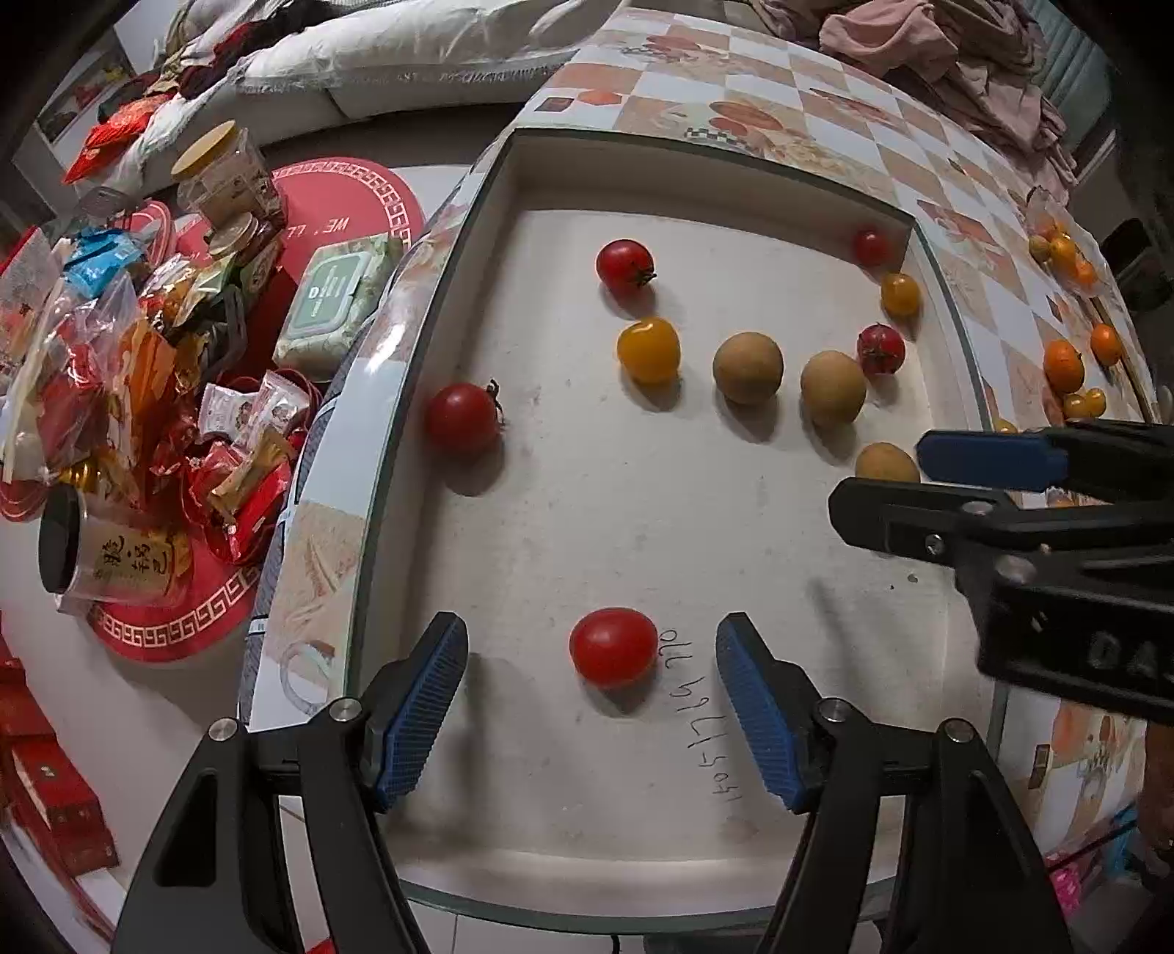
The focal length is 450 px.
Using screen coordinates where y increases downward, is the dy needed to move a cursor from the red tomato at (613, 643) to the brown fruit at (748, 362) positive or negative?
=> negative
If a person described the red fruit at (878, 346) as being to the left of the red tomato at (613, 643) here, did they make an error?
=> yes
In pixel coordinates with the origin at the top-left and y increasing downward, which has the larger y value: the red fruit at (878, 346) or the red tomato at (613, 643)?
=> the red tomato
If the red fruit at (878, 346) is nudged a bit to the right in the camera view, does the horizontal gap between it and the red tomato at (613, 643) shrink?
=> no
